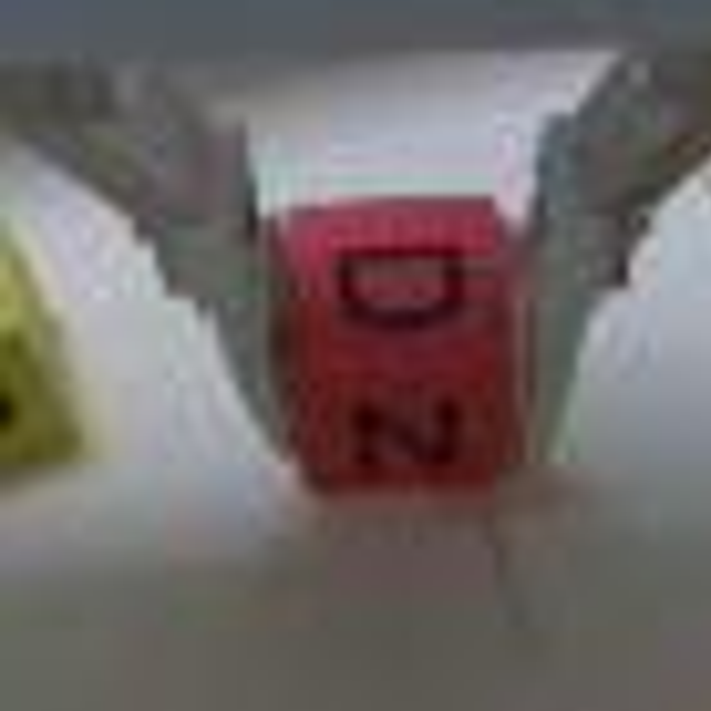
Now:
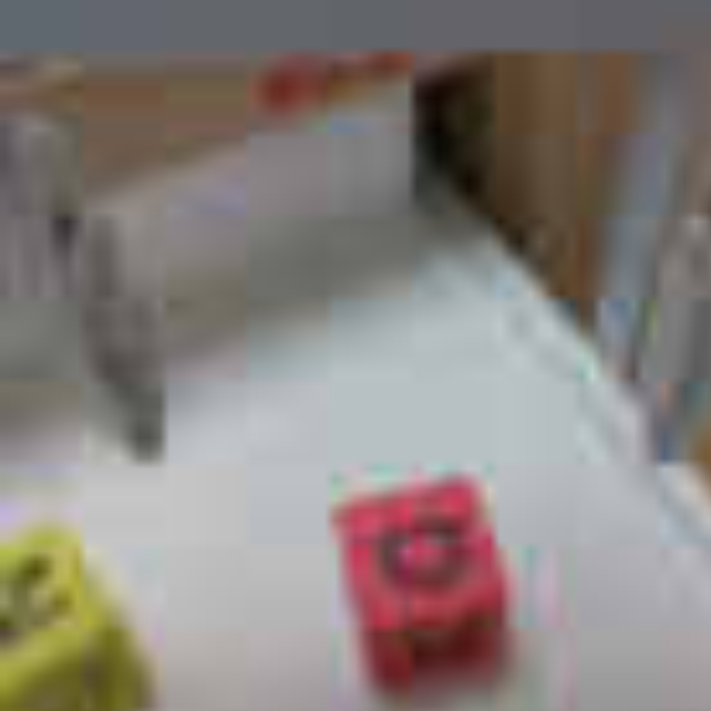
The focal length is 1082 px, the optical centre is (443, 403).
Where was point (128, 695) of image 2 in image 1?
[50, 442]
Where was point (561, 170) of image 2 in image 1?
out of view
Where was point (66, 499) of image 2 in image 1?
[48, 213]
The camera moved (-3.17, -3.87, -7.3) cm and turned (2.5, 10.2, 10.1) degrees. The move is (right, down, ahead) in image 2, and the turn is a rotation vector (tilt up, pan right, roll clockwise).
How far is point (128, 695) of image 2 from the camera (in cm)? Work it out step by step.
Same point in image 1: (50, 442)
Lens distortion: small
Without the rotation = (50, 442) rotated by (-2.5, -10.2, -10.1) degrees = (-168, 587)
Disparity in x = -168 - 128 = -296 px
Pixels from centre = -168 - 443 = -611 px
Depth = (focal length * move right - pixels from centre * move ahead) / disparity = (1082 * (-3.17) - (-611) * (-7.3)) / (-296) = (-3429.94 - 4460.3) / (-296) = -7890.24 / (-296) = 26.7 cm
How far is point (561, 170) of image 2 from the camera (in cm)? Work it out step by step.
Same point in image 1: out of view, so can't triangulate
Estimated depth: about 35.7 cm
